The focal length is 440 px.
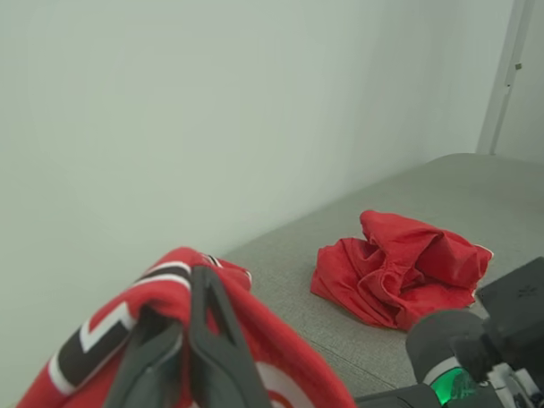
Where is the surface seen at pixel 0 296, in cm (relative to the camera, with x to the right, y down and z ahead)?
(-31.6, 10.6, 45.3)

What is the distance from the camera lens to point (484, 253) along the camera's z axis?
539mm

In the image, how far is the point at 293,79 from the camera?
79.2 centimetres

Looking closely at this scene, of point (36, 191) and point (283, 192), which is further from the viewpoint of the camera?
point (283, 192)

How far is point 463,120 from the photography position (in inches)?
60.58

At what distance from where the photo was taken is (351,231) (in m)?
0.78

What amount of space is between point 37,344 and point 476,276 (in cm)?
54.3

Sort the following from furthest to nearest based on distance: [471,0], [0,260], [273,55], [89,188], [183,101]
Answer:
[471,0] → [273,55] → [183,101] → [89,188] → [0,260]

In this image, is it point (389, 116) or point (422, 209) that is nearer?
point (422, 209)

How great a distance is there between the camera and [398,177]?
1.14m

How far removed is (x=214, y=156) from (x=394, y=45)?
0.56 meters

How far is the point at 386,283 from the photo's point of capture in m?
0.51

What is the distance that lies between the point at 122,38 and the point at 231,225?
0.36 metres

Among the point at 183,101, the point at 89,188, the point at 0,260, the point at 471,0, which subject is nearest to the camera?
the point at 0,260

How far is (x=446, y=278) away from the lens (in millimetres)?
540

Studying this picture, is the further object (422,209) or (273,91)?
(422,209)

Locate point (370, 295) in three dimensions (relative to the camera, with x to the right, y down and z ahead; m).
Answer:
(0.115, 0.108, 0.527)

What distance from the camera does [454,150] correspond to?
156.4 centimetres

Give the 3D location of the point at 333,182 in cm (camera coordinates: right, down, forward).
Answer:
(13.1, -4.3, 100.8)

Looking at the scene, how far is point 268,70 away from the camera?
28.96 inches

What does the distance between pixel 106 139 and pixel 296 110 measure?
15.56 inches

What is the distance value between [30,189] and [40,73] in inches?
4.89

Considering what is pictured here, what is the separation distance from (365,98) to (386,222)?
516 mm
